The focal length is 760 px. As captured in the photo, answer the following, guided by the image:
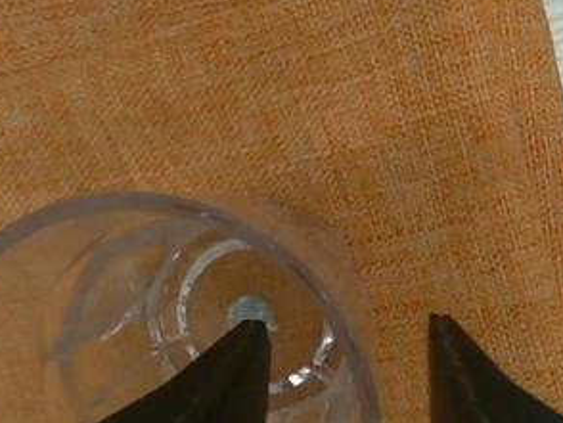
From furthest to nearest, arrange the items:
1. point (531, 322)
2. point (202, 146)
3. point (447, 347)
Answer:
point (202, 146), point (531, 322), point (447, 347)

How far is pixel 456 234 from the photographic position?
0.650 feet

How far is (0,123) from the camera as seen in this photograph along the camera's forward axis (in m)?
0.22

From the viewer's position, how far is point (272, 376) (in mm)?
110

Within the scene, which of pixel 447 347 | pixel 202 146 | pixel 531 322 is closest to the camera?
pixel 447 347

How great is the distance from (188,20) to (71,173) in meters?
0.06

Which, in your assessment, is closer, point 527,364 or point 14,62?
point 527,364

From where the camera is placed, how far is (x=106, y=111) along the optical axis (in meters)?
0.22

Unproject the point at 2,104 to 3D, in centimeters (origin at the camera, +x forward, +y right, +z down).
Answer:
(22.3, -7.7, -3.0)

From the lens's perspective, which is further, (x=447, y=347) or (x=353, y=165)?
(x=353, y=165)

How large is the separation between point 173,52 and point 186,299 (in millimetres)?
67

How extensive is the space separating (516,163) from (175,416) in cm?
12.8

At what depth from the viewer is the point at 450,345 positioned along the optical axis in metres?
0.12

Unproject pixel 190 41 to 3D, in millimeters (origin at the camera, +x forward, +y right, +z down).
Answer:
(209, -24, -46)

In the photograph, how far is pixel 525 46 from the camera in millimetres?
192

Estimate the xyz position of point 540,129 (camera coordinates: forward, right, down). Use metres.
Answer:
(0.194, 0.068, -0.022)

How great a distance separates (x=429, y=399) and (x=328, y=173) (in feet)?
0.38

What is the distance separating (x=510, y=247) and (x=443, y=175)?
26mm

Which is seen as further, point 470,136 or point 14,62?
point 14,62

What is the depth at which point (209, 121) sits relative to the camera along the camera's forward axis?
0.21m

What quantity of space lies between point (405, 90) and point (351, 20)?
0.91 inches

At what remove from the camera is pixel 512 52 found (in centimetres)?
19.2

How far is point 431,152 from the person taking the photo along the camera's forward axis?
197 mm
